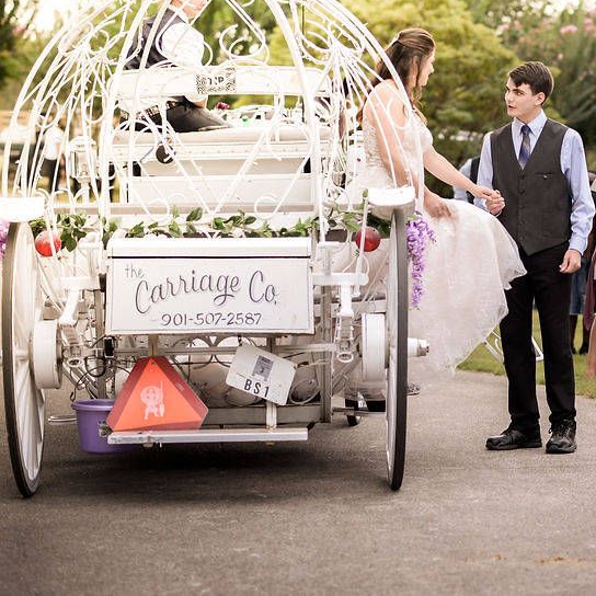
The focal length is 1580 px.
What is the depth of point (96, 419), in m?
7.566
